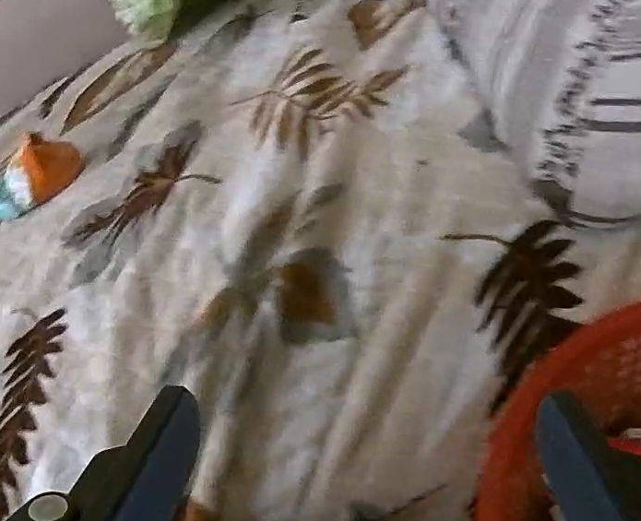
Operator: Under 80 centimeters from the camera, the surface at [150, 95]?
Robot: yes
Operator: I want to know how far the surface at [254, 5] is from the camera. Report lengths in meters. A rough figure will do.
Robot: 0.61
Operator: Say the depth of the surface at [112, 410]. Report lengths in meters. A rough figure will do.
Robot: 0.30
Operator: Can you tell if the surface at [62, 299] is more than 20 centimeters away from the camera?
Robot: yes
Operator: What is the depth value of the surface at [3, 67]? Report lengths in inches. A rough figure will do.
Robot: 27
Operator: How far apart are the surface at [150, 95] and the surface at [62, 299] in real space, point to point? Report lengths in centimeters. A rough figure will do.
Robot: 27
